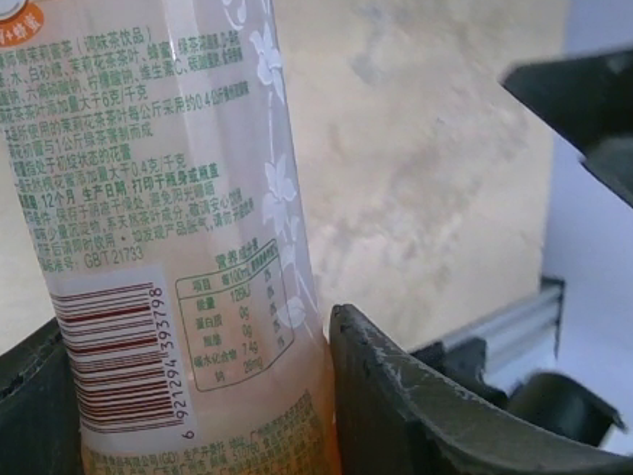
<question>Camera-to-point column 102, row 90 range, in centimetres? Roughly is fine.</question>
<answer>Roughly 9 centimeters from the viewpoint.</answer>
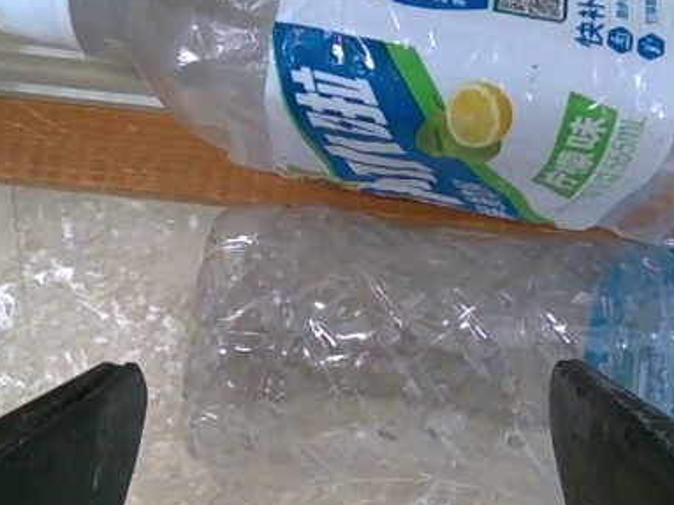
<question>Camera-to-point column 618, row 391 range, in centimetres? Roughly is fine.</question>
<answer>Roughly 12 centimeters from the viewpoint.</answer>
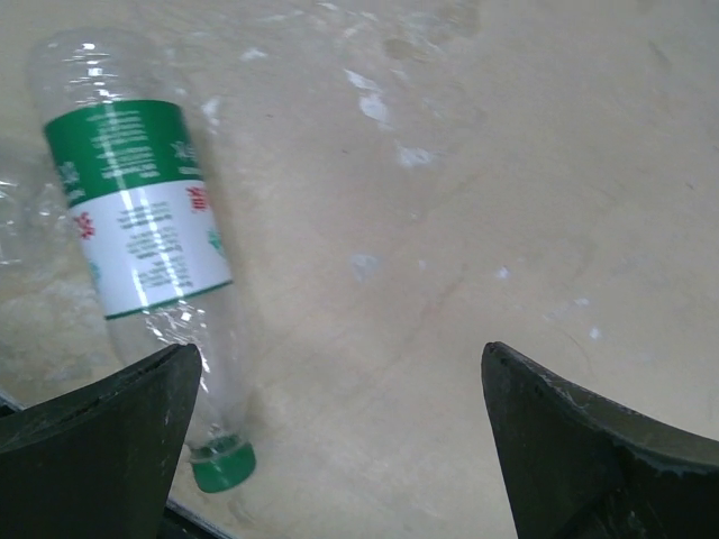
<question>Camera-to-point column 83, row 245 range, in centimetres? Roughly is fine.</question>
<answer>Roughly 22 centimeters from the viewpoint.</answer>
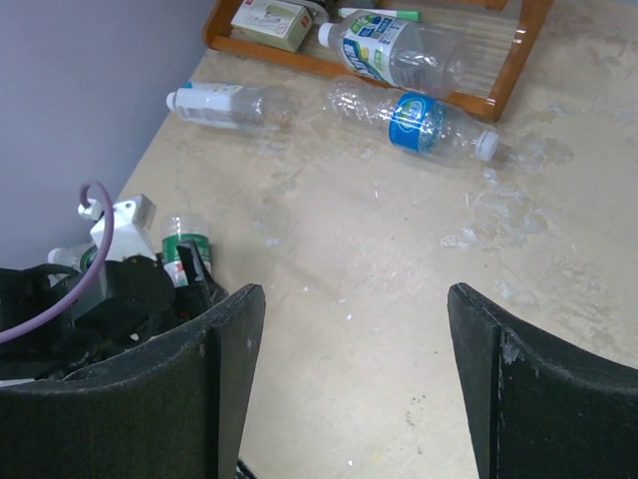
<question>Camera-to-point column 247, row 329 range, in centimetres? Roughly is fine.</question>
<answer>Roughly 13 centimeters from the viewpoint.</answer>
